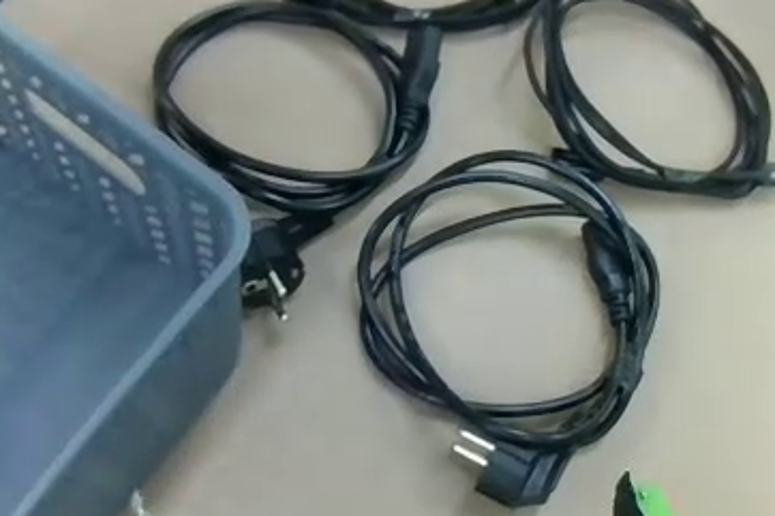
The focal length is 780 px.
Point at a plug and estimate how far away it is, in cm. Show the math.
Position in the image: (521, 476)
Opposite edges: (498, 502), (511, 446)
Size in pixels = √((511 - 498)² + (502 - 446)²) = 57 px
True size ≈ 2.7 cm
Depth = focal length · true size / size in pixels = 780 · 2.7 / 57 = 36.9 cm
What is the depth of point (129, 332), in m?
0.373
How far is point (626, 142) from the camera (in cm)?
42.9
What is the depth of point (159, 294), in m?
0.381
